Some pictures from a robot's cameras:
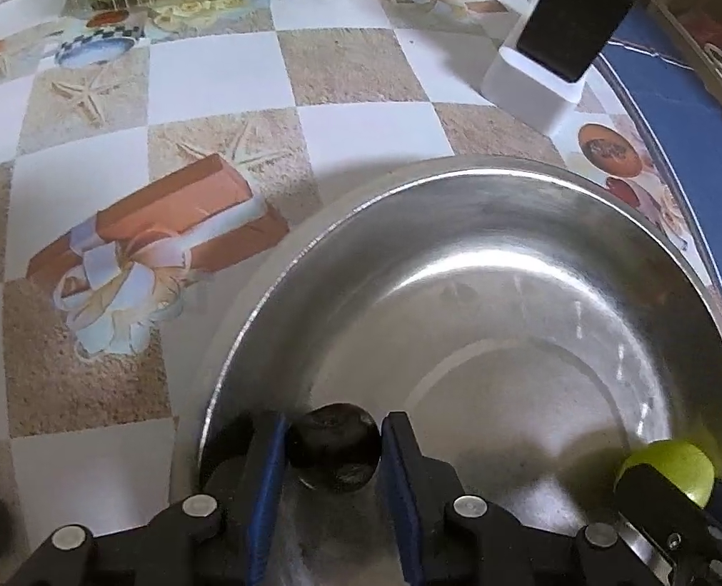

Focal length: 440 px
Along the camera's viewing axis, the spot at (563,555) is 0.064 m out.
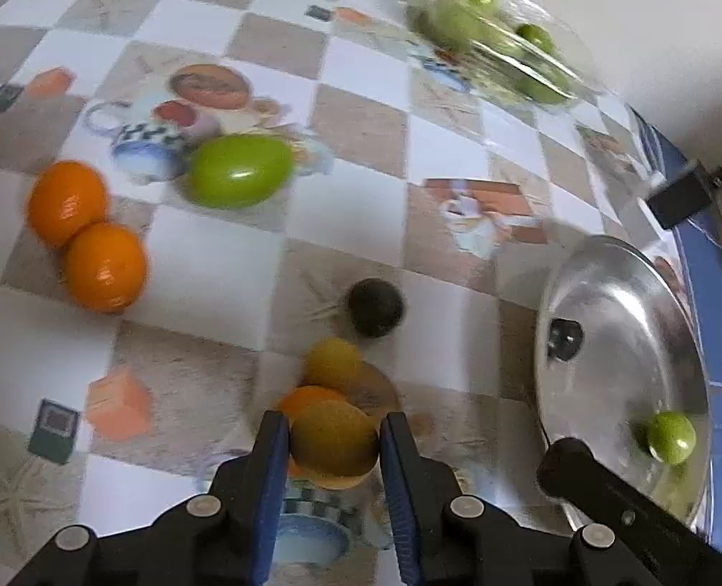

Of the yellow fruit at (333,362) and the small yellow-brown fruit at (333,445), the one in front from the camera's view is the small yellow-brown fruit.
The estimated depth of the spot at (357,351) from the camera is 0.190 m.
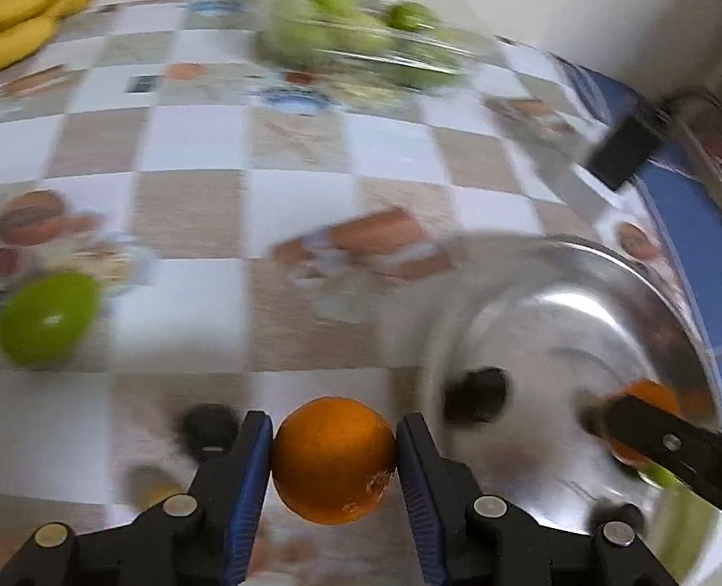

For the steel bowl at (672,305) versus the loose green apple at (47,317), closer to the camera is the loose green apple.
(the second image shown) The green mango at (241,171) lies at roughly 0.185 m from the camera.
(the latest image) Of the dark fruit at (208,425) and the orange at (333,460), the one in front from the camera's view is the orange.
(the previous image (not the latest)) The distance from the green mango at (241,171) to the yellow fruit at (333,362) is 0.093 m.
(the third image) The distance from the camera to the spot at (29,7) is 0.227 m.
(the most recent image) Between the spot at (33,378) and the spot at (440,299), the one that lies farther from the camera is the spot at (440,299).
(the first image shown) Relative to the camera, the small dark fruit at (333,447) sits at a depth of 0.114 m.
